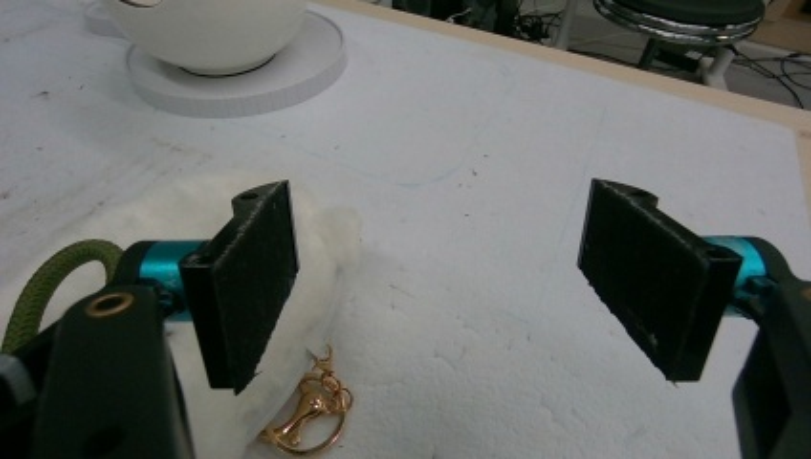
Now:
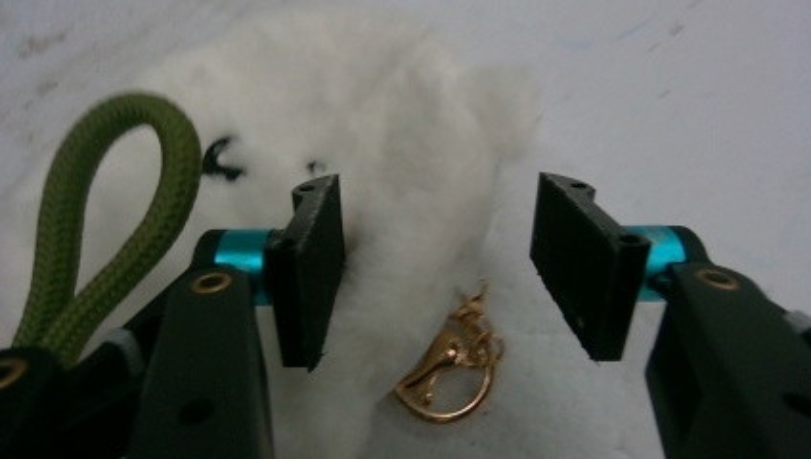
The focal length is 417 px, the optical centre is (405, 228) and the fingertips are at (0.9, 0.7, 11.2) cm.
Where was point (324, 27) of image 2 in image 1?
[225, 185]
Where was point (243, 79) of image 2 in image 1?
[163, 223]
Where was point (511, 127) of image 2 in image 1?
[343, 245]
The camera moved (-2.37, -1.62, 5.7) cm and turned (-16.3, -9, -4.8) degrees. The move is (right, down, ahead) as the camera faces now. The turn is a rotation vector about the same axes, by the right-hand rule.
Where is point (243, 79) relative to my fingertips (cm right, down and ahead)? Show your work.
Same point in image 1: (163, 223)
Lens distortion: small
Corrected for the turn = (163, 223) rotated by (16.3, 9, 4.8) degrees = (241, 88)
Disparity in y = 88 - 79 = 9 px, too small to triangulate
Estimated depth ≈ 16.7 cm
Right of the camera = (x - centre x) × depth / focal length = (243 - 405) × 16.7 / 417 = -6.5 cm
Down from the camera = (y - centre y) × depth / focal length = (79 - 228) × 16.7 / 417 = -6.0 cm
From the fingertips = (right, down, depth) - fingertips = (-6.5, -6.0, 16.7) - (0.9, 0.7, 11.2) = (-7.4, -6.7, 5.5) cm
Between the fingers? no
